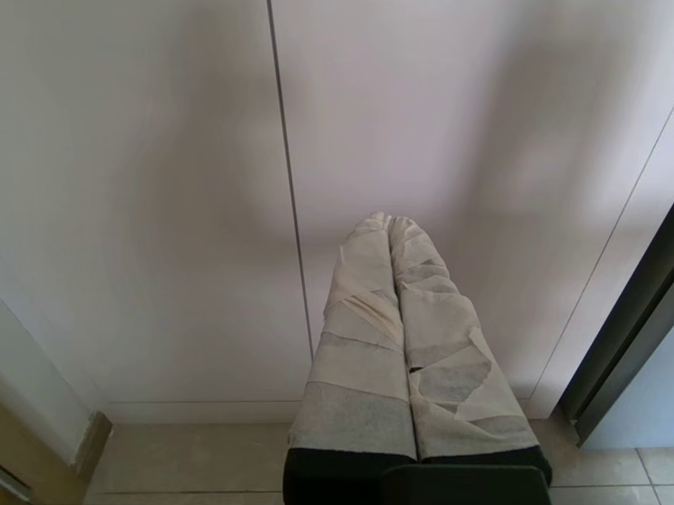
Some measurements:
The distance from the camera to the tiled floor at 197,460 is 1051 mm.
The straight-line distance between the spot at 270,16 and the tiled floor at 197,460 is 926 mm.
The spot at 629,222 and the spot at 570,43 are 300 mm apart.
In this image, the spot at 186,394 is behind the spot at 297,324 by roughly 168 mm.
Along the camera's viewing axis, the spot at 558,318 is 821 mm out.
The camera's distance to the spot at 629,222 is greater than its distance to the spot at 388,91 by 140 mm.
